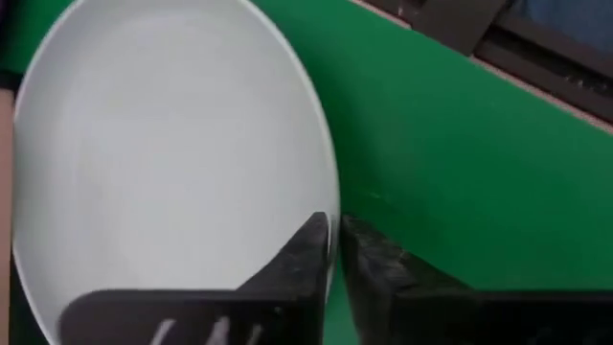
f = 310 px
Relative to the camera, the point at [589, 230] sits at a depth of 10.1 centimetres.
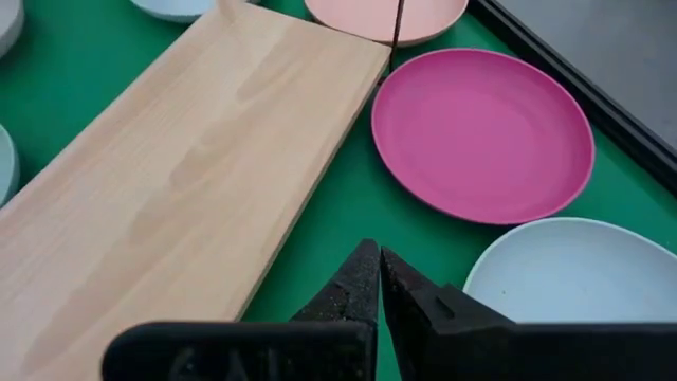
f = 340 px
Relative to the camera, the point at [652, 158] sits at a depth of 30.2 centimetres.
